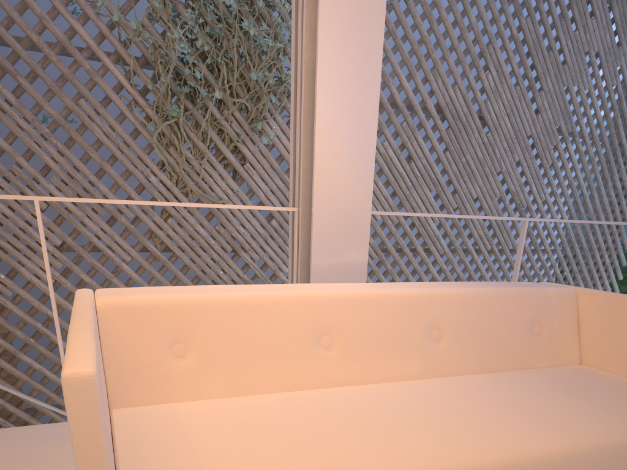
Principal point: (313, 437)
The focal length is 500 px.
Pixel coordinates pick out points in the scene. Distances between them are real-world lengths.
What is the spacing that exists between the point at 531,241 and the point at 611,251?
0.96m

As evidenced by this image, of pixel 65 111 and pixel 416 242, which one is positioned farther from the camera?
pixel 416 242

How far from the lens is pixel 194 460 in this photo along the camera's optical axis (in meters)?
0.56

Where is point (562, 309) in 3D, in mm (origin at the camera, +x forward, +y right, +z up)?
(1030, 509, 262)

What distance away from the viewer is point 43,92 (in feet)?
10.4

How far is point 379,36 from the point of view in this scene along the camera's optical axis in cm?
106

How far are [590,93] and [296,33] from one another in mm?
3306

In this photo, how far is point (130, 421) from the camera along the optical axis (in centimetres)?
67

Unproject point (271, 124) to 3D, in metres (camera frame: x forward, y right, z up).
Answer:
(2.50, -0.21, 1.56)

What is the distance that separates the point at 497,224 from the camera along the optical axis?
135 inches

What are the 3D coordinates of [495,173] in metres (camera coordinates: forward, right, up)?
(3.26, 1.18, 1.71)

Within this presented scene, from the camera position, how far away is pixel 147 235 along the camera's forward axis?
2.47 meters

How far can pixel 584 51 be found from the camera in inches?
128

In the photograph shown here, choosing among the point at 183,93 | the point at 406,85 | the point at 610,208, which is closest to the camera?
the point at 183,93

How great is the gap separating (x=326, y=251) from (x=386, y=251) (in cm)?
219

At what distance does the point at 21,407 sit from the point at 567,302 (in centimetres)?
244

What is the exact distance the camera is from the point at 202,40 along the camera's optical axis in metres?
2.19

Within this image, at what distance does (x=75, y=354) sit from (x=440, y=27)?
15.8 feet

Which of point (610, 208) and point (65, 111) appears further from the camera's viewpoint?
point (610, 208)

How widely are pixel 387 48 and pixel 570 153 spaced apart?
5.40 feet

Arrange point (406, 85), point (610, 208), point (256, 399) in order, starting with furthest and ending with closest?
point (610, 208)
point (406, 85)
point (256, 399)

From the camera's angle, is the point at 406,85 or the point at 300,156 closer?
the point at 300,156

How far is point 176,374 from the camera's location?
0.76 m
